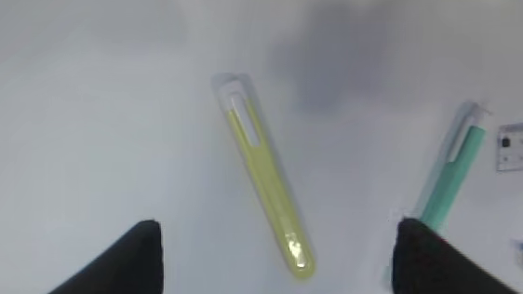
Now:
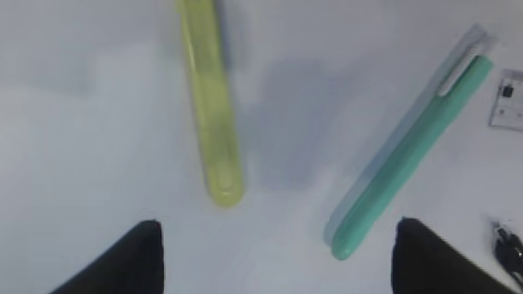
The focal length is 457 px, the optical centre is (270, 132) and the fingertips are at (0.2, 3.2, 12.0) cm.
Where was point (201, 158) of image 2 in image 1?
[278, 246]
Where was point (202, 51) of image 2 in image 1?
[266, 177]
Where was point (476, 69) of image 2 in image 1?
[473, 136]
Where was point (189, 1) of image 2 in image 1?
[252, 150]
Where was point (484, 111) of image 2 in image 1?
[490, 161]
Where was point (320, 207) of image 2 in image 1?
[377, 263]
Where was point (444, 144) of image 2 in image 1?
[464, 194]
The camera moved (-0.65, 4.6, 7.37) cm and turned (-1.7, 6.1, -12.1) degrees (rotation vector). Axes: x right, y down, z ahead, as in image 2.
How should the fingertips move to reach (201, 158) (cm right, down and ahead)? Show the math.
Same point in image 1: (278, 246)
Lens distortion: small
Corrected for the turn = (278, 246) rotated by (1.7, -6.1, 12.1) degrees = (207, 227)
Shift in y = 227 - 158 = 69 px
Pixels from centre = 227 - 132 = 95 px
Depth = (focal length * move down - pixels from centre * move ahead) / shift = (457 * 4.6 - 95 * 7.37) / 69 = (2102.2 - 700.15) / 69 = 1402.05 / 69 = 20.3 cm
Right of the camera = (x - centre x) * depth / focal length = (201 - 270) * 20.3 / 457 = -3.1 cm
Down from the camera = (y - centre y) * depth / focal length = (158 - 132) * 20.3 / 457 = 1.2 cm
From the fingertips = (right, down, depth) - fingertips = (-3.1, 1.2, 20.3) - (0.2, 3.2, 12.0) = (-3.3, -2.0, 8.3) cm
Between the fingers? no
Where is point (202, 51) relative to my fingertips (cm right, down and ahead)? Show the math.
Same point in image 1: (266, 177)
Lens distortion: small
Corrected for the turn = (266, 177) rotated by (1.7, -6.1, 12.1) degrees = (210, 157)
Shift in y = 157 - 51 = 106 px
Pixels from centre = 157 - 132 = 25 px
Depth = (focal length * move down - pixels from centre * move ahead) / shift = (457 * 4.6 - 25 * 7.37) / 106 = (2102.2 - 184.25) / 106 = 1917.95 / 106 = 18.1 cm
Right of the camera = (x - centre x) * depth / focal length = (202 - 270) * 18.1 / 457 = -2.7 cm
Down from the camera = (y - centre y) * depth / focal length = (51 - 132) * 18.1 / 457 = -3.2 cm
From the fingertips = (right, down, depth) - fingertips = (-2.7, -3.2, 18.1) - (0.2, 3.2, 12.0) = (-2.9, -6.4, 6.1) cm
Between the fingers? no
